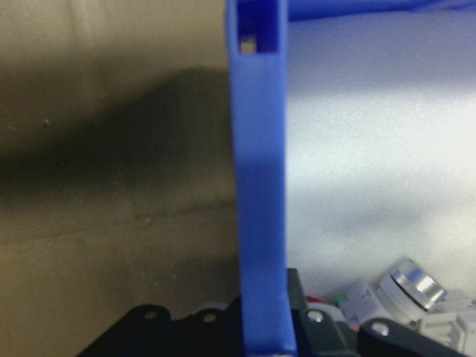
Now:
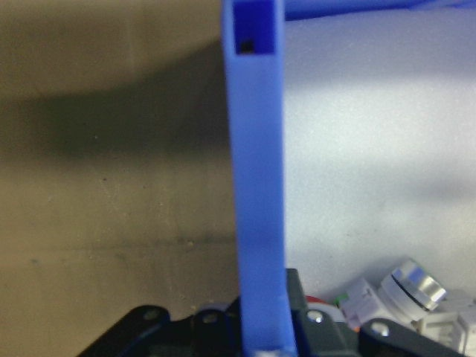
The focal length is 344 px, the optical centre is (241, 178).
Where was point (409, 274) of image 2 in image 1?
moved
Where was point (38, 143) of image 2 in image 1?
out of view
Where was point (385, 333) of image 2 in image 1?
on the gripper
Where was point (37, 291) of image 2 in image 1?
out of view
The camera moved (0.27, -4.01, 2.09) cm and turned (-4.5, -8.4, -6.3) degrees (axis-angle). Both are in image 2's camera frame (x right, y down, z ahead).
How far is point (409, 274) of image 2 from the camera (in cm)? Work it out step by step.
In image 1: it moved, so can't triangulate
Depth by eye ≈ 23.4 cm
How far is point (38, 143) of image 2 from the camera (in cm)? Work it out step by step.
In image 1: out of view, so can't triangulate
Depth by eye ≈ 20.6 cm
